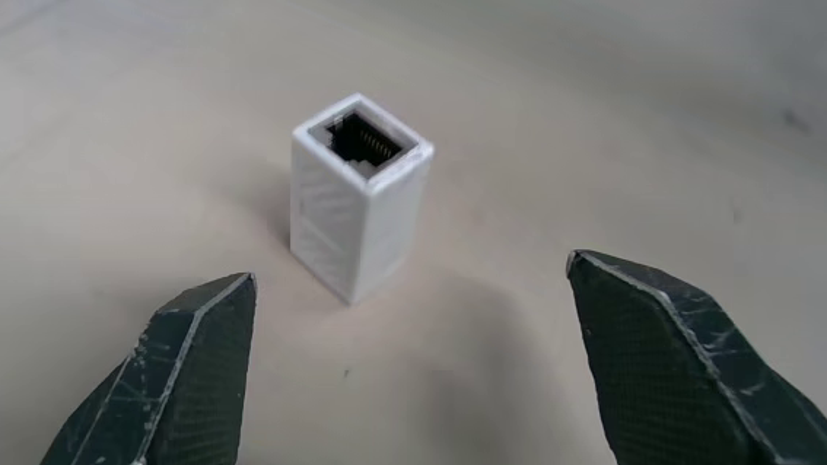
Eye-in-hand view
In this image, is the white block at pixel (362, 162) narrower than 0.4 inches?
Nope

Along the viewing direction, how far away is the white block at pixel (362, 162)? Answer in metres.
0.101 metres

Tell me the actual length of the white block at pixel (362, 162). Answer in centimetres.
3.7 centimetres

